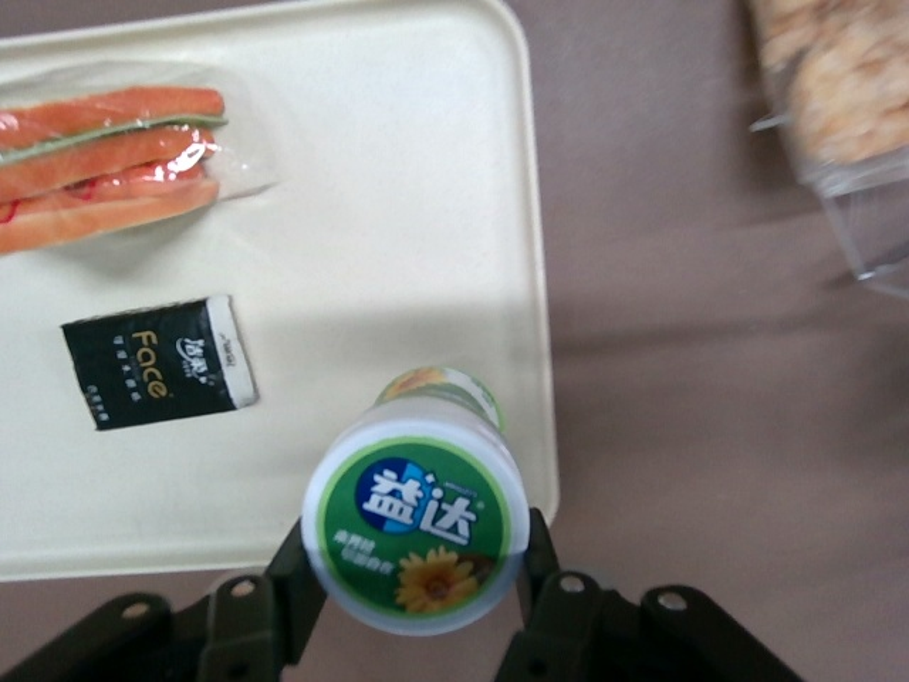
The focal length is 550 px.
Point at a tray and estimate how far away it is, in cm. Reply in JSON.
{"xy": [389, 256], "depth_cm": 26.2}
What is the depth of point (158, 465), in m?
0.29
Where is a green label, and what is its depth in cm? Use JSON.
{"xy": [415, 524], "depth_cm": 12.7}
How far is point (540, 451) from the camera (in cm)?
27.7
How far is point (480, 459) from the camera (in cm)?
12.5
